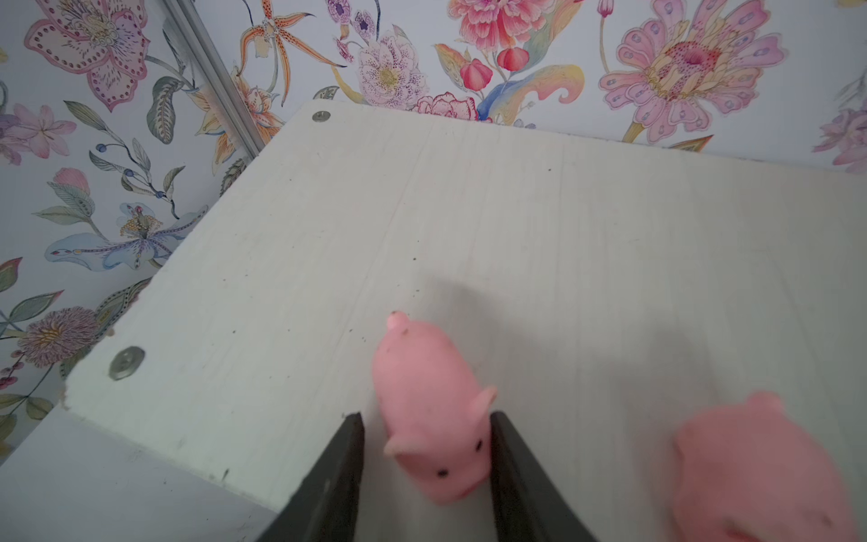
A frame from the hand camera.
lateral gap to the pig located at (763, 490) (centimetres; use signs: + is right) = 7.9
